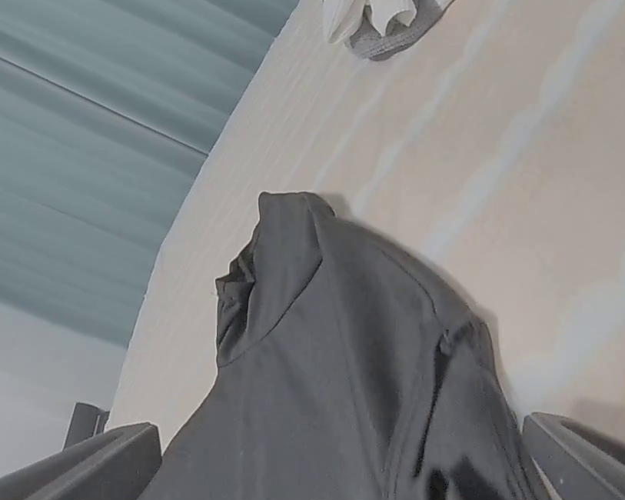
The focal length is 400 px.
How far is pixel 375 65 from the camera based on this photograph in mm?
308

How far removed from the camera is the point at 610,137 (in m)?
0.108

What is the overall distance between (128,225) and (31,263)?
71.2cm

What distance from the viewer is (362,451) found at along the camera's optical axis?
0.506 feet

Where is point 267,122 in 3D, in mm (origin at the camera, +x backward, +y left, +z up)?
(-638, 74, 209)

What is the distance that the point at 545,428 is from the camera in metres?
0.085

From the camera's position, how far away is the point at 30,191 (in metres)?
1.764

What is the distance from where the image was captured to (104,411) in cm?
218.4

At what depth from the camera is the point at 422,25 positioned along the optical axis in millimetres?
246

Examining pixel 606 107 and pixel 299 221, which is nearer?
pixel 606 107

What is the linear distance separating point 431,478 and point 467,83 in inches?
7.19

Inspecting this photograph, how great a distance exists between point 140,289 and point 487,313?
2.409 m

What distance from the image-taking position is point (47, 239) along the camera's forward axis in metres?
1.963

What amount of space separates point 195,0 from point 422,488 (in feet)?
5.338

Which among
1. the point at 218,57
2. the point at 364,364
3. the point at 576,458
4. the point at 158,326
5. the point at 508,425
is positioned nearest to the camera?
the point at 576,458

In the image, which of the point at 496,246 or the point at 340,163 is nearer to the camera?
the point at 496,246

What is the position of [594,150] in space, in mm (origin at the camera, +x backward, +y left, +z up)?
(-113, -95, 33)

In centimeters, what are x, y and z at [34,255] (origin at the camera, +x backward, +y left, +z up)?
(-201.5, 158.0, -4.9)

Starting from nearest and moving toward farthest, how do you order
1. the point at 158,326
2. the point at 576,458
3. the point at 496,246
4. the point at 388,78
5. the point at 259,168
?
the point at 576,458 < the point at 496,246 < the point at 388,78 < the point at 259,168 < the point at 158,326

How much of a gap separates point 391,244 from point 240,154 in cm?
62.0

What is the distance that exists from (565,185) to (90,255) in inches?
92.87

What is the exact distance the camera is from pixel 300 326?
242mm

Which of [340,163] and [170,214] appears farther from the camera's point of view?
[170,214]
